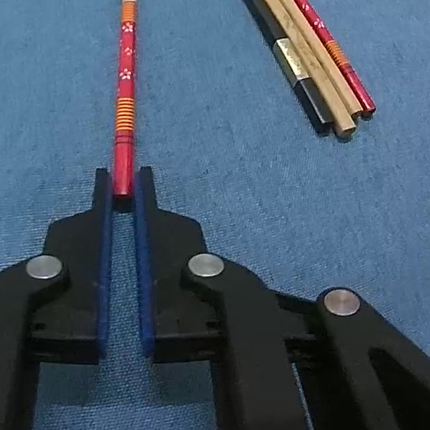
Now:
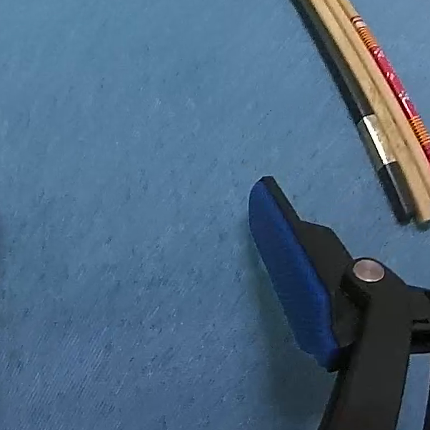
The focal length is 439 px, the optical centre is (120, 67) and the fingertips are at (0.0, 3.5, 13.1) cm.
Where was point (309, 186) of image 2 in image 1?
[224, 98]
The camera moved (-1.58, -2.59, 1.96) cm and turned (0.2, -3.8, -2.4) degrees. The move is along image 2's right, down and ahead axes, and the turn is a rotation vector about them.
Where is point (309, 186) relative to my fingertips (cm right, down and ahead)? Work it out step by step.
Same point in image 1: (224, 98)
Lens distortion: too large to triangulate
Depth ≈ 13.1 cm
Right of the camera ≈ 6.2 cm
Down from the camera ≈ 3.9 cm
From the fingertips = (right, down, depth) - fingertips = (6.2, 3.9, 13.1) - (0.0, 3.5, 13.1) = (6.2, 0.4, 0.0) cm
Between the fingers? no
